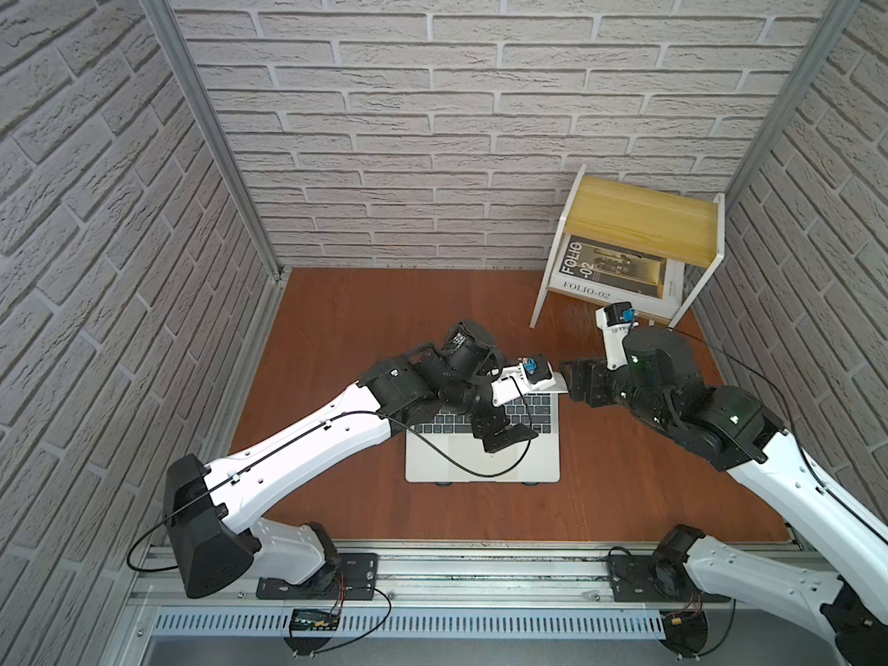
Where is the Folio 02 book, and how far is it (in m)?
(590, 266), 0.962 m
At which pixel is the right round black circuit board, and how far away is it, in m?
(685, 631), 0.722 m
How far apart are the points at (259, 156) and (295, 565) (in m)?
0.848
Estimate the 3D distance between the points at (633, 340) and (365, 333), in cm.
71.2
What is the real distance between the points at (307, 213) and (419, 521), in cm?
78.7
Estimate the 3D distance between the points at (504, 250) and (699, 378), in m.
0.768
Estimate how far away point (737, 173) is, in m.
1.015
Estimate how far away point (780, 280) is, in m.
0.909
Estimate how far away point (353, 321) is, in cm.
111.6
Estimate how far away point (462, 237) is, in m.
1.181
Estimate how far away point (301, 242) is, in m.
1.191
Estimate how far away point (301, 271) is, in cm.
123.5
